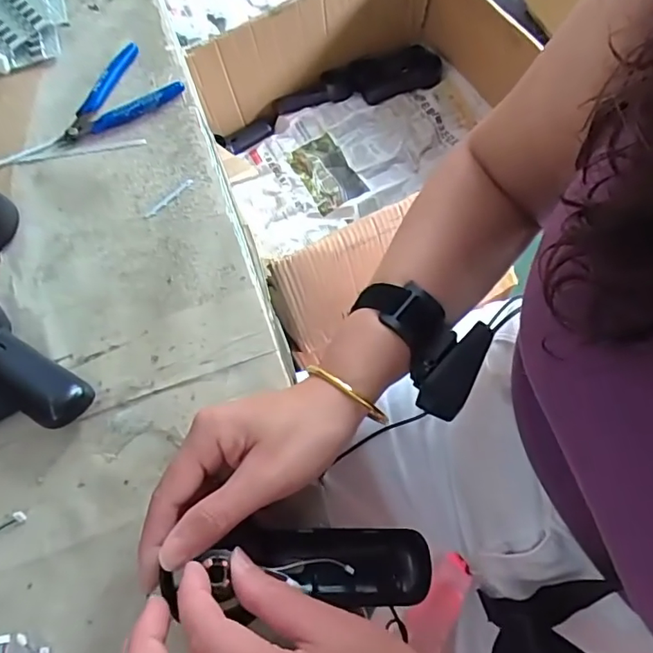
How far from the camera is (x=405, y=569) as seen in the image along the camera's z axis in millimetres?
305

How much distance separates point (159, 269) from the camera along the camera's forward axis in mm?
415

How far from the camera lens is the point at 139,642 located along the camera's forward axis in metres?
0.228

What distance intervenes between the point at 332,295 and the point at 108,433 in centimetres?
39.5

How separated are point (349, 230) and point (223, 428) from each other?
1.316 ft

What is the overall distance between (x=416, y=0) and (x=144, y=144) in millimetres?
644

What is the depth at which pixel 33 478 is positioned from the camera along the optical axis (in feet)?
1.192

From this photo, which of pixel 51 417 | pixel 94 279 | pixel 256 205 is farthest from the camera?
pixel 256 205

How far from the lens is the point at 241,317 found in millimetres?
394

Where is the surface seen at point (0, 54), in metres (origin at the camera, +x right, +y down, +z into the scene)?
(-0.309, -0.258, 0.485)

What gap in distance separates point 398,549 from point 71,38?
56.7cm

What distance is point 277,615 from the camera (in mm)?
243

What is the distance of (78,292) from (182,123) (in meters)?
0.180

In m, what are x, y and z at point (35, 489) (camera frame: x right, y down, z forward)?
(-0.204, 0.114, 0.361)

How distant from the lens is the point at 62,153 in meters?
0.465

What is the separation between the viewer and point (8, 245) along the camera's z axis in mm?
438

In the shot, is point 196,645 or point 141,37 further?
point 141,37

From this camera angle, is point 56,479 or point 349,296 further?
point 349,296

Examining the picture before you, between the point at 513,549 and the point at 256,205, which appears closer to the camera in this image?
the point at 513,549

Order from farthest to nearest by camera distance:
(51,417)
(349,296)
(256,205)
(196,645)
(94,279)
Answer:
1. (256,205)
2. (349,296)
3. (94,279)
4. (51,417)
5. (196,645)

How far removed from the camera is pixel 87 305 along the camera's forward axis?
1.343 ft

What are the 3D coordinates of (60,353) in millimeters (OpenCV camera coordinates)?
(-206, 21, 396)

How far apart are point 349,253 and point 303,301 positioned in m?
0.094
